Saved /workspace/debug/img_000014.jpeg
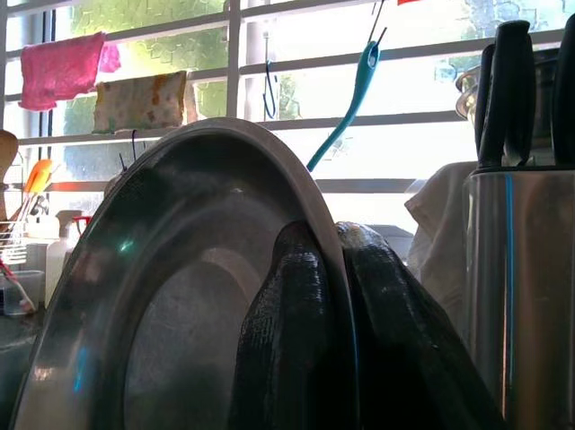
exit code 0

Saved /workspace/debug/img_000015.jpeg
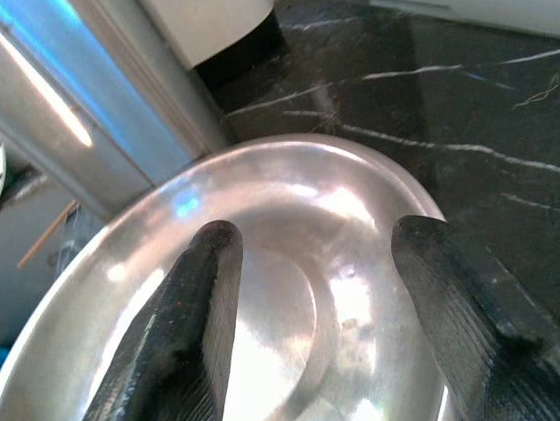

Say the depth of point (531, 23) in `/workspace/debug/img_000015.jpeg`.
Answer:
22.0 centimeters
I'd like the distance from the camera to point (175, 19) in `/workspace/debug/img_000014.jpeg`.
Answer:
75.1 centimeters
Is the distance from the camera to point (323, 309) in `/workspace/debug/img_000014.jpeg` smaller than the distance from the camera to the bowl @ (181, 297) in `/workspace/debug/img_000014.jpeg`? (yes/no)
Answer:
yes
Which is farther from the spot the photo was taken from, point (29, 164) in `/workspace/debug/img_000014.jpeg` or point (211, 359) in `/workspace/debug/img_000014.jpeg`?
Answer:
point (29, 164) in `/workspace/debug/img_000014.jpeg`
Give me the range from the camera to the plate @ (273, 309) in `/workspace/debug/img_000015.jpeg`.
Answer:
15.8 centimeters
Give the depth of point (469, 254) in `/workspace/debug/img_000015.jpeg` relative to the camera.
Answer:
7.2 centimeters
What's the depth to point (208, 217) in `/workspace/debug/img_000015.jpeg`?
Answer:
20.8 centimeters
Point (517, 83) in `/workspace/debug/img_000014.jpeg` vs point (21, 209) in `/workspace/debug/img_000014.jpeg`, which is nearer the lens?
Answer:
point (517, 83) in `/workspace/debug/img_000014.jpeg`
